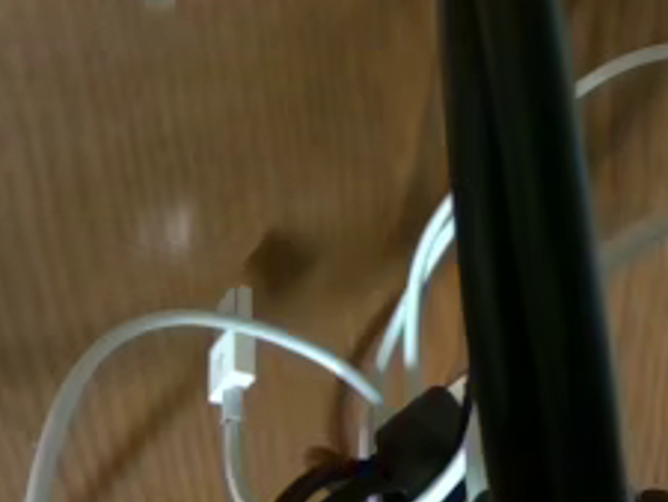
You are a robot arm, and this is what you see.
Operator: Who is nearer to the camera, the spot at pixel <54, 444> or the spot at pixel <521, 271>?
Robot: Out of the spot at pixel <54, 444> and the spot at pixel <521, 271>, closest to the camera is the spot at pixel <521, 271>.
Operator: Please estimate how far the spot at pixel <375, 126> lies from the spot at pixel <375, 346>. Roughly is fine.
Robot: The straight-line distance between the spot at pixel <375, 126> and the spot at pixel <375, 346> is 7 cm.
Operator: Please report the distance between the lens and the spot at pixel <31, 233>. Roughly is fine.
Robot: The spot at pixel <31, 233> sits 24 cm from the camera.
